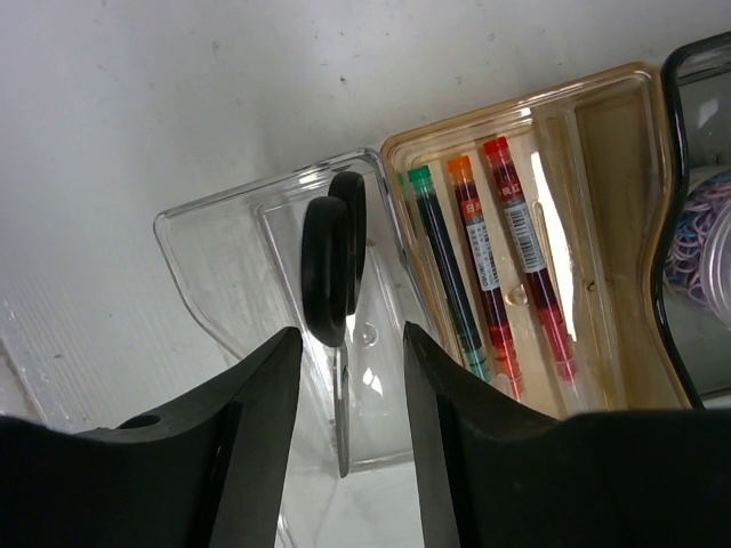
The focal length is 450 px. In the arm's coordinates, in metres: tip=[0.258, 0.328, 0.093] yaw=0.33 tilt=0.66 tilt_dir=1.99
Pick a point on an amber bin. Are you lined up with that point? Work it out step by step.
Amber bin: pixel (617, 148)
Where the gripper would land, going straight down: (366, 289)
Error right in the image ≈ 0.090 m
Error up in the image ≈ 0.060 m
Image right, in the arm's axes = (cos(yaw), sin(yaw)) = (cos(0.33), sin(0.33)) = (0.946, 0.324)
Image up, in the arm's axes = (-sin(yaw), cos(yaw)) = (-0.324, 0.946)
Move = error right × image right + error up × image up = 0.090 × (0.946, 0.324) + 0.060 × (-0.324, 0.946) = (0.066, 0.086) m
New position = tip + move = (0.258, 0.328) + (0.066, 0.086) = (0.324, 0.414) m
Distance to move = √(0.066² + 0.086²) = 0.108 m
Lined up (within 0.02 m)? 0.108 ≥ 0.02, so no
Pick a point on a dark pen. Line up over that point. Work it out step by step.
Dark pen: pixel (440, 257)
Where the gripper would land, going straight down: (366, 289)
Error right in the image ≈ 0.033 m
Error up in the image ≈ 0.017 m
Image right, in the arm's axes = (cos(yaw), sin(yaw)) = (cos(0.33), sin(0.33)) = (0.946, 0.324)
Image up, in the arm's axes = (-sin(yaw), cos(yaw)) = (-0.324, 0.946)
Move = error right × image right + error up × image up = 0.033 × (0.946, 0.324) + 0.017 × (-0.324, 0.946) = (0.026, 0.027) m
New position = tip + move = (0.258, 0.328) + (0.026, 0.027) = (0.284, 0.355) m
Distance to move = √(0.026² + 0.027²) = 0.037 m
Lined up before the move (within 0.02 m)? 0.037 ≥ 0.02, so no
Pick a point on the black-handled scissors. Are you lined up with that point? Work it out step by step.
Black-handled scissors: pixel (332, 257)
Where the gripper would land, going straight down: (366, 289)
Error right in the image ≈ -0.001 m
Error up in the image ≈ 0.032 m
Image right, in the arm's axes = (cos(yaw), sin(yaw)) = (cos(0.33), sin(0.33)) = (0.946, 0.324)
Image up, in the arm's axes = (-sin(yaw), cos(yaw)) = (-0.324, 0.946)
Move = error right × image right + error up × image up = -0.001 × (0.946, 0.324) + 0.032 × (-0.324, 0.946) = (-0.011, 0.030) m
New position = tip + move = (0.258, 0.328) + (-0.011, 0.030) = (0.247, 0.358) m
Distance to move = √((-0.011)² + 0.030²) = 0.032 m
Lined up (within 0.02 m)? 0.032 ≥ 0.02, so no
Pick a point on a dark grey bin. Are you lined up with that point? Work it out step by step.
Dark grey bin: pixel (708, 70)
Where the gripper would land, going straight down: (366, 289)
Error right in the image ≈ 0.137 m
Error up in the image ≈ 0.091 m
Image right, in the arm's axes = (cos(yaw), sin(yaw)) = (cos(0.33), sin(0.33)) = (0.946, 0.324)
Image up, in the arm's axes = (-sin(yaw), cos(yaw)) = (-0.324, 0.946)
Move = error right × image right + error up × image up = 0.137 × (0.946, 0.324) + 0.091 × (-0.324, 0.946) = (0.100, 0.130) m
New position = tip + move = (0.258, 0.328) + (0.100, 0.130) = (0.358, 0.458) m
Distance to move = √(0.100² + 0.130²) = 0.164 m
Lined up (within 0.02 m)? 0.164 ≥ 0.02, so no
